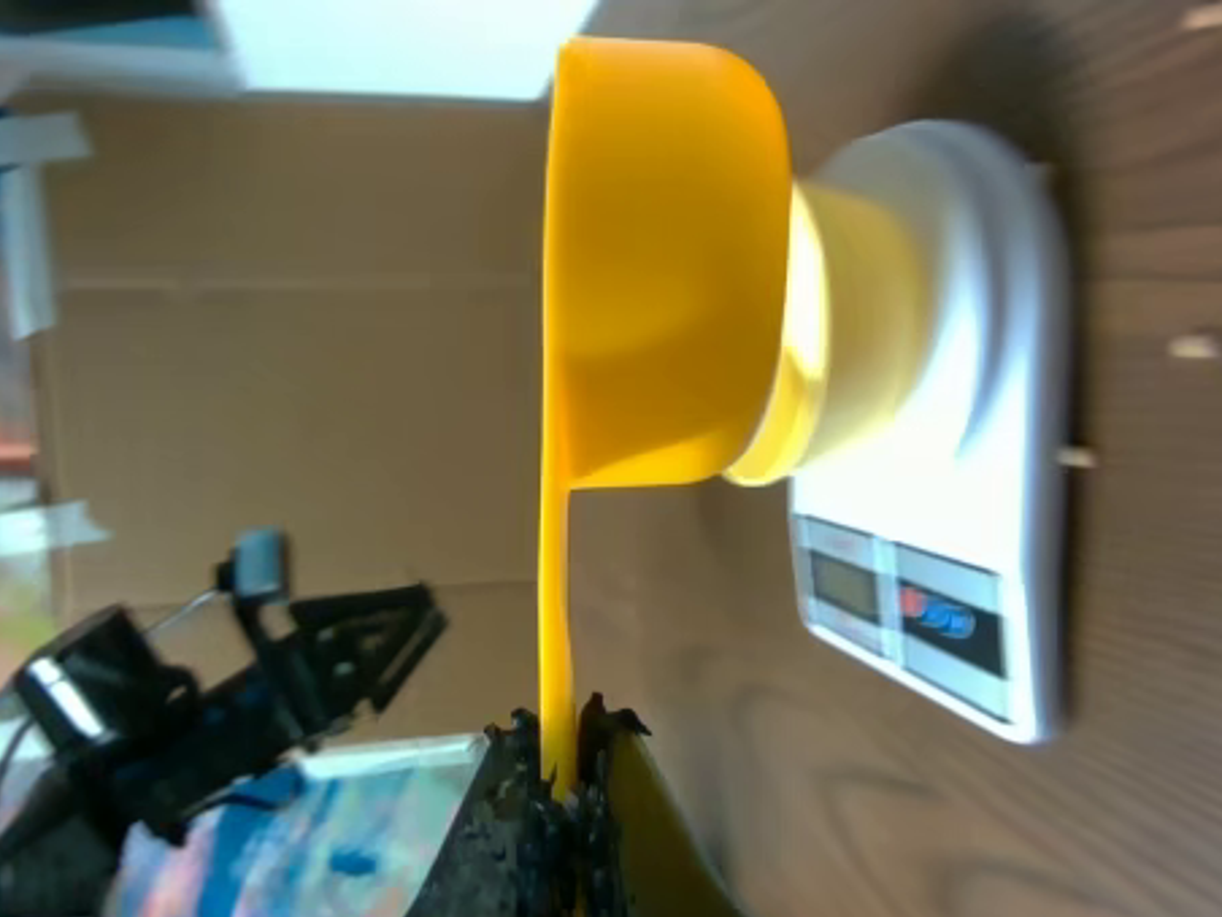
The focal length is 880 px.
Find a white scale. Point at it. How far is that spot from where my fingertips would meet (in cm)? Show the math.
Where the fingertips would meet: pixel (538, 804), depth: about 9.5 cm
White scale: pixel (923, 509), depth: about 33.1 cm
Forward = object depth - fingertip depth = 33.1 - 9.5 = 23.6 cm
Right of the fingertips: about 14.5 cm
Down from the fingertips: about -2.4 cm
Straight-line distance = sqrt(forward^2 + right^2 + down^2) = sqrt(23.6^2 + 14.5^2 + (-2.4)^2) = 27.8 cm
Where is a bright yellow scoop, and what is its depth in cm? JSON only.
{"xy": [666, 225], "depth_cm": 10.8}
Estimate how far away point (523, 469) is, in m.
1.14
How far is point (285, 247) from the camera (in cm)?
104.0
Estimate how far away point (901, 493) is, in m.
0.34
